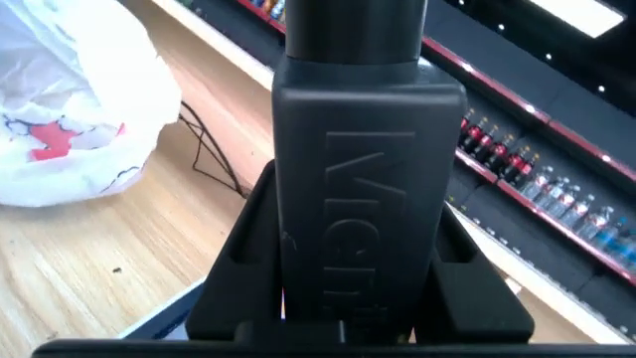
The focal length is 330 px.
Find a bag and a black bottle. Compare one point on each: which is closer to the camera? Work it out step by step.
Bag: pixel (91, 93), depth ≈ 36.5 cm
Black bottle: pixel (368, 115), depth ≈ 5.5 cm
Compare the depths: 5.5 < 36.5
Answer: black bottle
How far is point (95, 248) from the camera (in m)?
0.255
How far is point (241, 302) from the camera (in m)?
0.069
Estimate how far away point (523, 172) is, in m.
1.903
